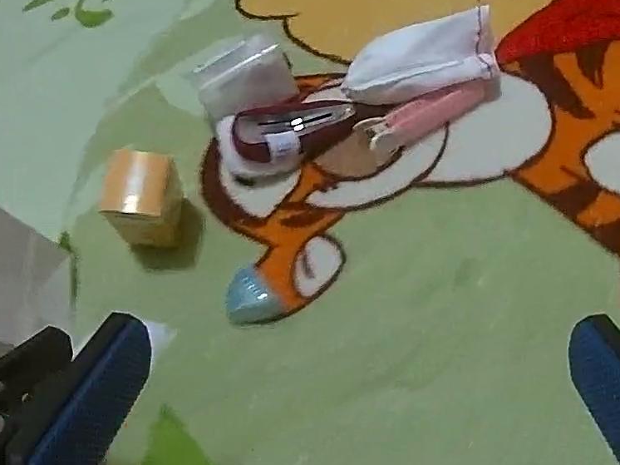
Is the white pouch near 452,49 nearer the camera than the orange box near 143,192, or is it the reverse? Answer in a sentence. Between the orange box near 143,192 and the white pouch near 452,49, the nearer to the camera turns out to be the orange box.
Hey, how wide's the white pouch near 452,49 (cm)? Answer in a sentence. To grasp the white pouch near 452,49, the gripper must open about 5.5 cm.
